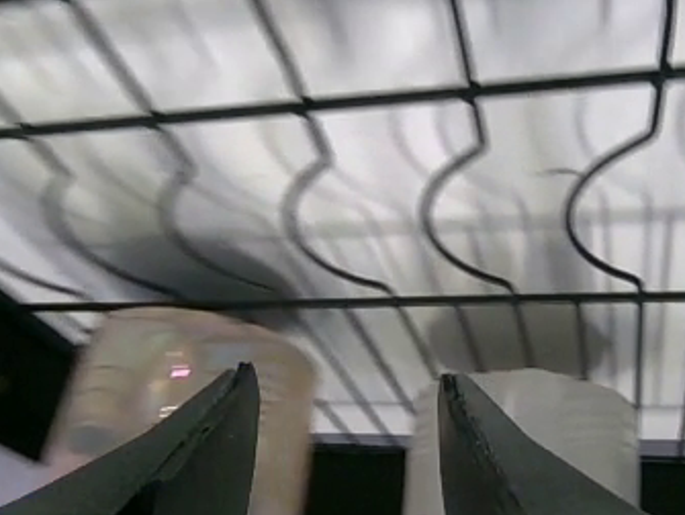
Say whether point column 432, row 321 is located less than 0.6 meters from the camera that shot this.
Yes
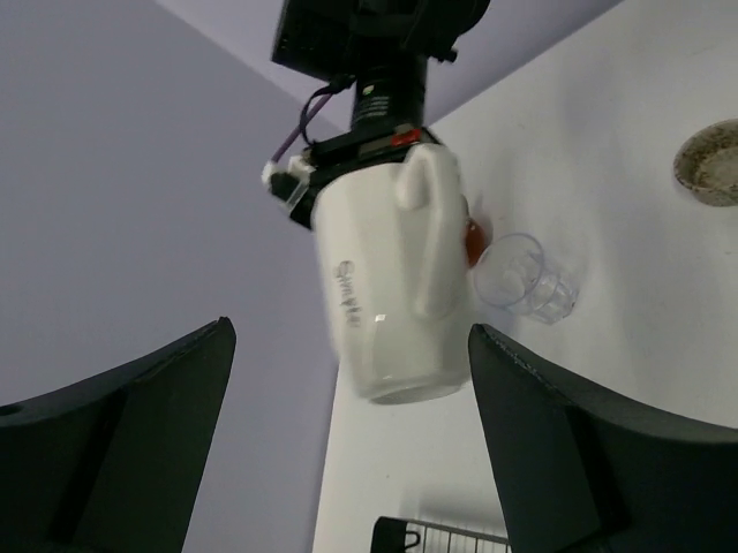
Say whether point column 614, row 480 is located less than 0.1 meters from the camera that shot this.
Yes
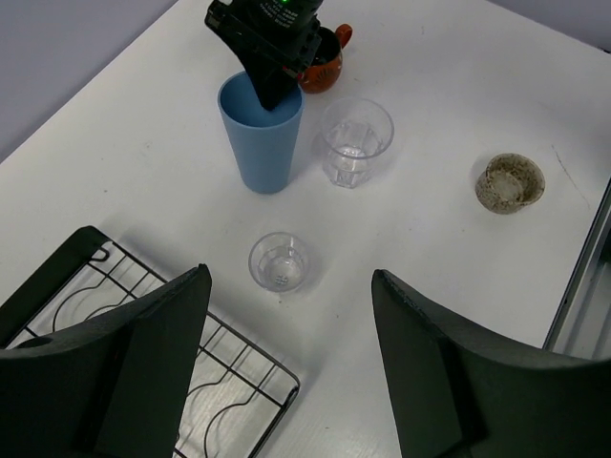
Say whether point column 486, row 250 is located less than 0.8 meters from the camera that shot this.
Yes
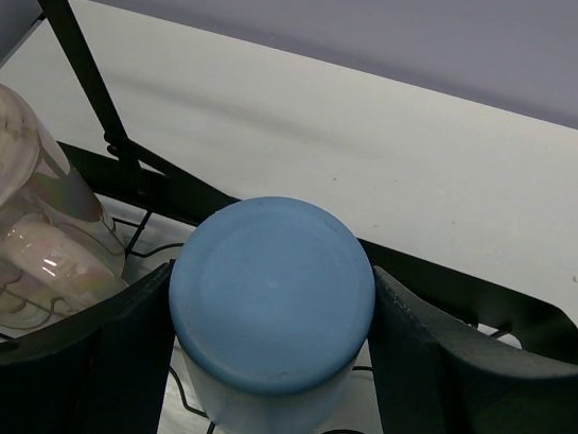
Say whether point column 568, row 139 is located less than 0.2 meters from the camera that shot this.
No
